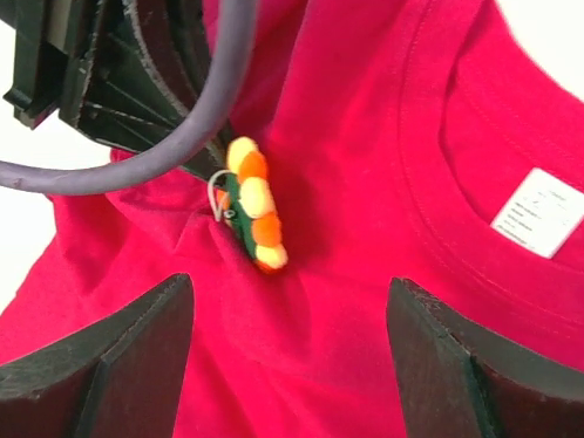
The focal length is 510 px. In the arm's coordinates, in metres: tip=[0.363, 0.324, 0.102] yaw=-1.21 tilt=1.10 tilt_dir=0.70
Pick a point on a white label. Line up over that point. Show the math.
White label: pixel (545, 209)
Going straight down, the gripper lands at: (401, 287)
Error right in the image ≈ 0.059 m
Error up in the image ≈ 0.030 m
Image right, in the arm's axes = (cos(yaw), sin(yaw)) = (cos(-1.21), sin(-1.21)) = (0.353, -0.936)
Image up, in the arm's axes = (-sin(yaw), cos(yaw)) = (0.936, 0.353)
Move = error right × image right + error up × image up = 0.059 × (0.353, -0.936) + 0.030 × (0.936, 0.353) = (0.049, -0.045) m
Goal = tip + move = (0.363, 0.324) + (0.049, -0.045) = (0.412, 0.279) m
Length of the move = √(0.049² + (-0.045)²) = 0.067 m
Lined up already (within 0.02 m)? 0.067 ≥ 0.02, so no
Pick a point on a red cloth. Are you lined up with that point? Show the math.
Red cloth: pixel (403, 114)
Going straight down, the gripper lands at: (401, 287)
Error right in the image ≈ 0.004 m
Error up in the image ≈ 0.078 m
Image right, in the arm's axes = (cos(yaw), sin(yaw)) = (cos(-1.21), sin(-1.21)) = (0.353, -0.936)
Image up, in the arm's axes = (-sin(yaw), cos(yaw)) = (0.936, 0.353)
Move = error right × image right + error up × image up = 0.004 × (0.353, -0.936) + 0.078 × (0.936, 0.353) = (0.074, 0.024) m
Goal = tip + move = (0.363, 0.324) + (0.074, 0.024) = (0.437, 0.348) m
Length of the move = √(0.074² + 0.024²) = 0.078 m
Lined up (within 0.02 m)? 0.078 ≥ 0.02, so no
